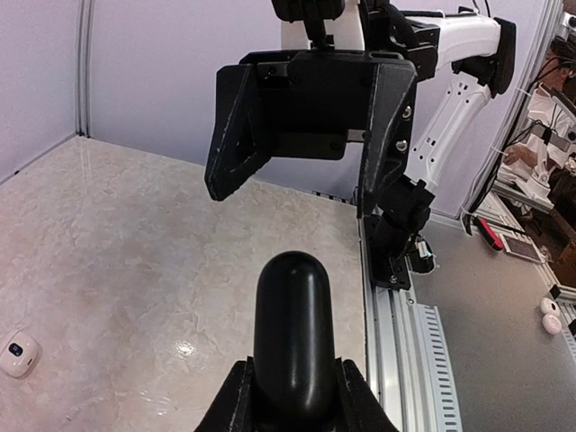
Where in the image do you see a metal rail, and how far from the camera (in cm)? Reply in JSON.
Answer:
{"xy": [405, 351], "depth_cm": 38.0}

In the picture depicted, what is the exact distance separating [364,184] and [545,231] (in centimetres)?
394.7

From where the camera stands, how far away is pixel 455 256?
591mm

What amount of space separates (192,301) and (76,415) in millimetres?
202

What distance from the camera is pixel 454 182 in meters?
0.69

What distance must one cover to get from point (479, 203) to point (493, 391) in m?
0.48

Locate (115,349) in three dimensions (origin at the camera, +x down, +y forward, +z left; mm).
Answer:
(147, 294, 192)

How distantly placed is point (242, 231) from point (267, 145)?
349 mm

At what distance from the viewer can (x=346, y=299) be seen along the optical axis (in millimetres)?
444

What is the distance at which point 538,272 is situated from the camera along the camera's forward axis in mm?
619

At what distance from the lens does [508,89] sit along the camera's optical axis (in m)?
0.55

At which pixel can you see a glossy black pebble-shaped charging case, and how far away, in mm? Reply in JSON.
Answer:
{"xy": [292, 315], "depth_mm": 85}

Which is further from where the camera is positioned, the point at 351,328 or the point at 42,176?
the point at 42,176

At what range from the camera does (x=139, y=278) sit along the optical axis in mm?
385

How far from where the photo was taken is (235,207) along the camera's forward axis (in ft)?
1.86

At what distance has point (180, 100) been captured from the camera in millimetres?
669

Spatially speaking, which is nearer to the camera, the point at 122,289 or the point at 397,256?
the point at 122,289

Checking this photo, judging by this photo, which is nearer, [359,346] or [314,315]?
[314,315]

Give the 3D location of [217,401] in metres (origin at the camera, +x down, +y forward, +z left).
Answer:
(0.047, 0.070, 0.018)

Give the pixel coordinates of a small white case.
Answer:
(18, 354)
